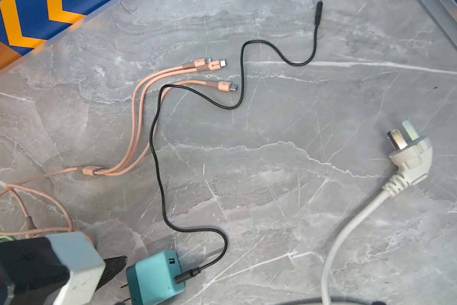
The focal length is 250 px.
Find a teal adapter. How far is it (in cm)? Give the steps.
Position in the image: (152, 274)
Edges: (146, 258), (162, 301)
Apparent size = √((162 - 146)² + (301 - 258)²) = 46 px
True size ≈ 4.1 cm
Distance from the camera = focal length × true size / apparent size = 250 × 4.1 / 46 = 22.3 cm
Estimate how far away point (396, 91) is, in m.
0.25
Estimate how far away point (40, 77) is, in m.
0.38
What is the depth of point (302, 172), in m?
0.25
